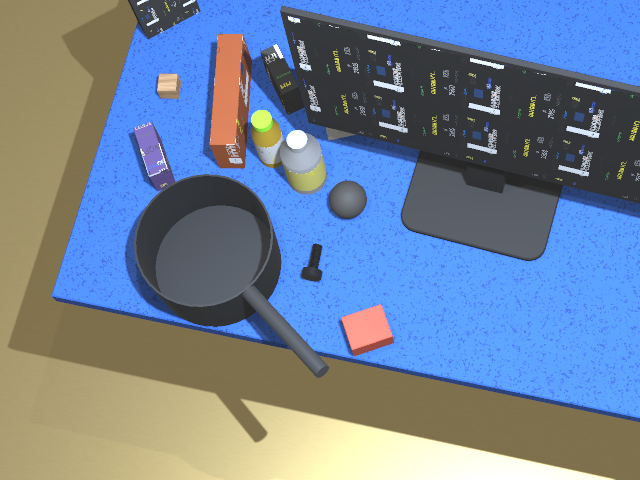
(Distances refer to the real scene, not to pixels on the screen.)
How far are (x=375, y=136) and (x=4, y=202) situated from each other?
1.429 metres

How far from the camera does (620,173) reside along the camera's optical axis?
164.4 centimetres

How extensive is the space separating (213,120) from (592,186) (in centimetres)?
56.2

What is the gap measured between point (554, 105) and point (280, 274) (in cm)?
53.4

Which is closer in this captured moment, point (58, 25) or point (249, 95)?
point (249, 95)

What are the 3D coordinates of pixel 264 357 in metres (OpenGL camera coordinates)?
(-0.122, -0.259, -2.757)

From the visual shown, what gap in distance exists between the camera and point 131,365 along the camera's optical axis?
9.125 feet

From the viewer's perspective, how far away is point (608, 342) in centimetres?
178.2

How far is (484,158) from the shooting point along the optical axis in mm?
1734

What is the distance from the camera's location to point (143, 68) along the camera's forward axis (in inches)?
78.96

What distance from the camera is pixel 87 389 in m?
2.773

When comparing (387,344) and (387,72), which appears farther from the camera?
(387,344)

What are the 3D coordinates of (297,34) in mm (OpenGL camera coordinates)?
(-28, 255, -1551)

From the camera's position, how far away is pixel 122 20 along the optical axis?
307.9 cm

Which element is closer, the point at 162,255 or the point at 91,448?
the point at 162,255

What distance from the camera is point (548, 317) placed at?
180.3cm

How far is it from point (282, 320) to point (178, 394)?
1095mm
